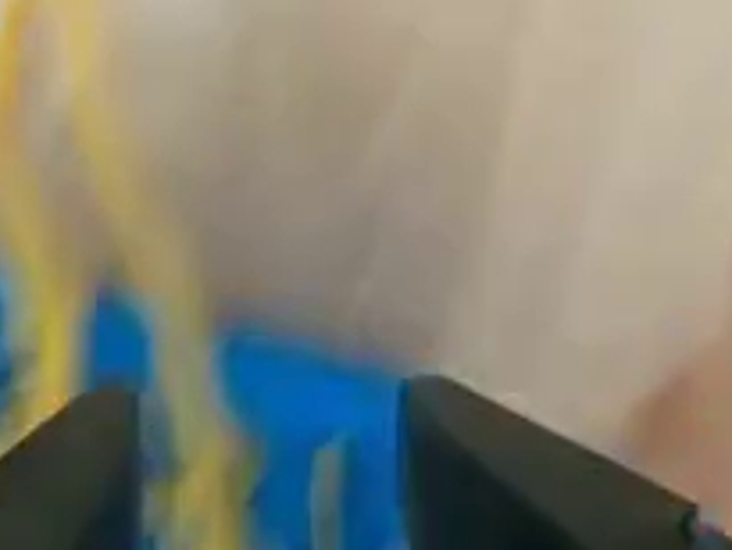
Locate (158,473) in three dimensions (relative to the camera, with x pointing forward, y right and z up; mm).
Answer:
(192, -35, -33)

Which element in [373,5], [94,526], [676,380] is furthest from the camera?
[676,380]

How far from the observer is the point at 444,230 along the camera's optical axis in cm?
19.7

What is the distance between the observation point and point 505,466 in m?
0.088

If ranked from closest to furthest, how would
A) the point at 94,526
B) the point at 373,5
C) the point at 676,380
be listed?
the point at 94,526 → the point at 373,5 → the point at 676,380

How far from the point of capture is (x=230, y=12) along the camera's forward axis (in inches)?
7.22

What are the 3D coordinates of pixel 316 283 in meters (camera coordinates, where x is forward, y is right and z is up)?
(0.196, -0.009, -0.001)

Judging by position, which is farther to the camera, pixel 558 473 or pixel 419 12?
pixel 419 12

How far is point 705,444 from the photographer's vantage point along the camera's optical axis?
0.701ft

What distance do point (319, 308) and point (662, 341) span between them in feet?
0.192

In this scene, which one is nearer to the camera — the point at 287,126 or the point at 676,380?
the point at 287,126

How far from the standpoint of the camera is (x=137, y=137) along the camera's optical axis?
0.610 feet

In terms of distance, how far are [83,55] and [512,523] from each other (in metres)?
0.125

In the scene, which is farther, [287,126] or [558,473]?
[287,126]

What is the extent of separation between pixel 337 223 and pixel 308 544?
5.6 centimetres

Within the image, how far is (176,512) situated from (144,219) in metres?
0.050

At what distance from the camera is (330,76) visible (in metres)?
0.188

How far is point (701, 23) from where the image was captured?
19.5cm

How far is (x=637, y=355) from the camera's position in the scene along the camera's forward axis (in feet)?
0.682

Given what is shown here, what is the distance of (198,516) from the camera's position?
196 mm

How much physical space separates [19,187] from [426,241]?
0.068 metres

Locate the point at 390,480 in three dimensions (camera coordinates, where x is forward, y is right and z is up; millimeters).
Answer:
(200, 3, -35)

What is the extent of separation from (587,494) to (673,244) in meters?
0.127
